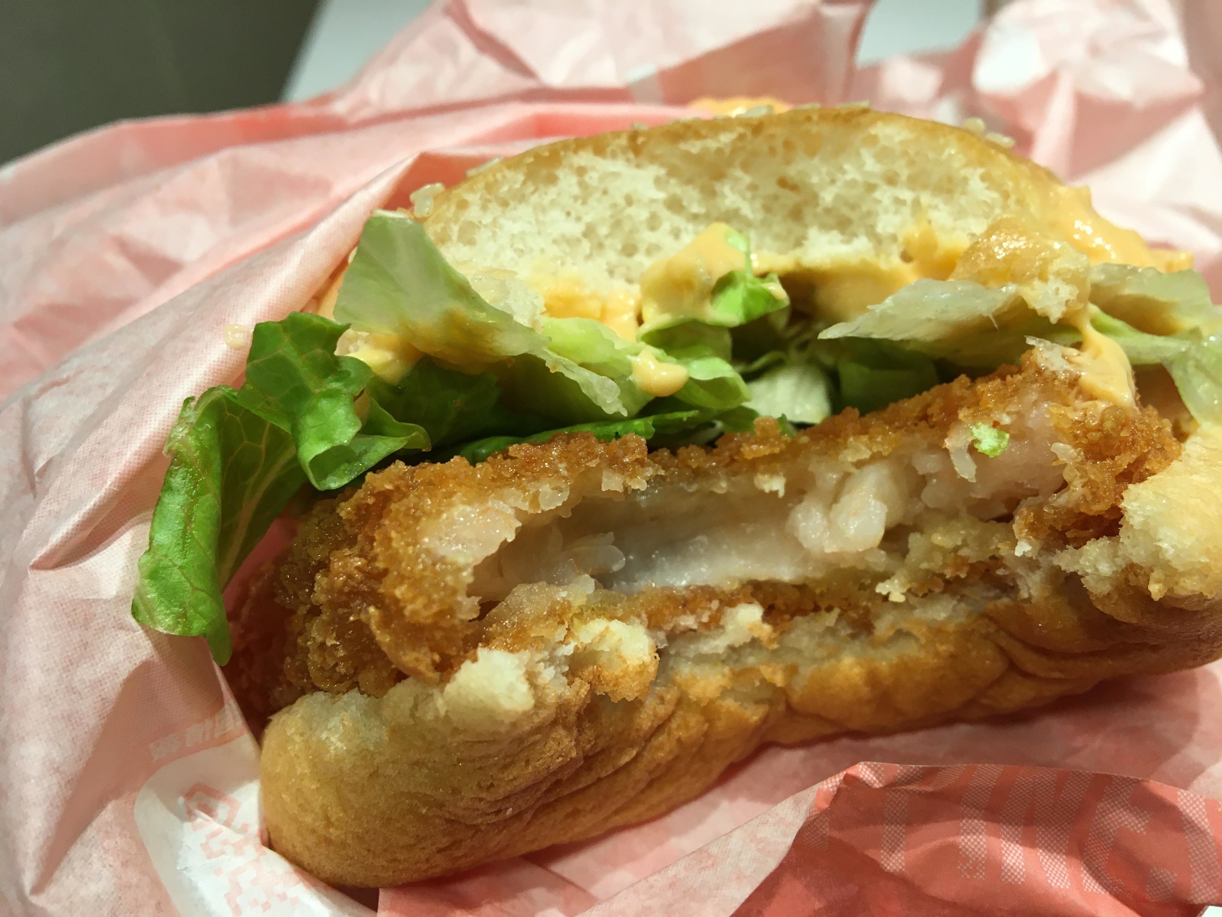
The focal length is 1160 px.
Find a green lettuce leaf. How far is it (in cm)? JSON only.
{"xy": [254, 467], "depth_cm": 14.1}
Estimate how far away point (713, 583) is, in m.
0.146
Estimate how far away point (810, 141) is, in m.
0.147
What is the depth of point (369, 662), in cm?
13.3
